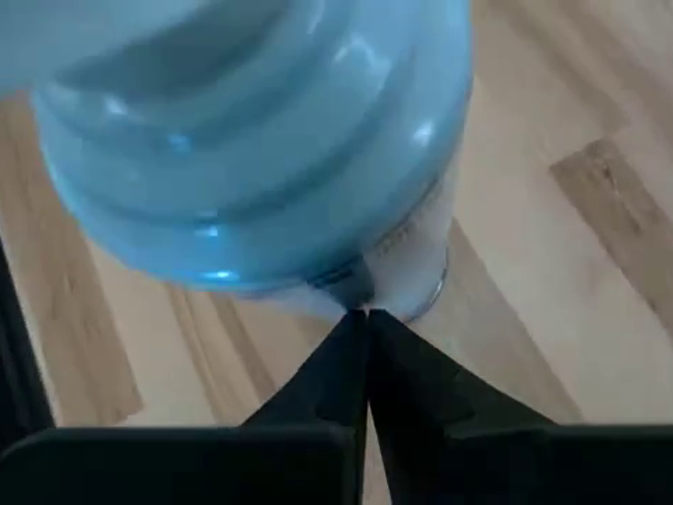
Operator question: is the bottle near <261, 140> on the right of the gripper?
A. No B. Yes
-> A.
